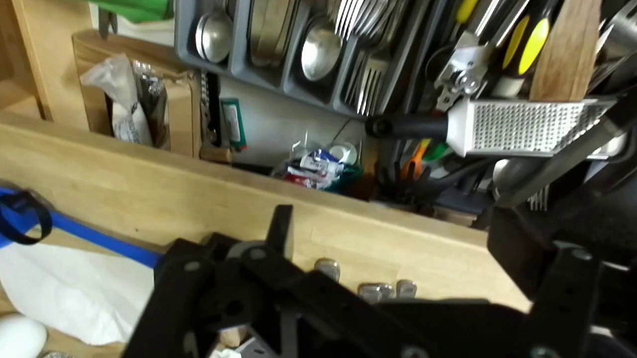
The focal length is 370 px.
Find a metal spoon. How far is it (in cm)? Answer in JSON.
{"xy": [324, 44], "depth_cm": 39.8}
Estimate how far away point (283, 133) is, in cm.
50.7
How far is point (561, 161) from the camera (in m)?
0.378
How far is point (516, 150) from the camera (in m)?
0.395
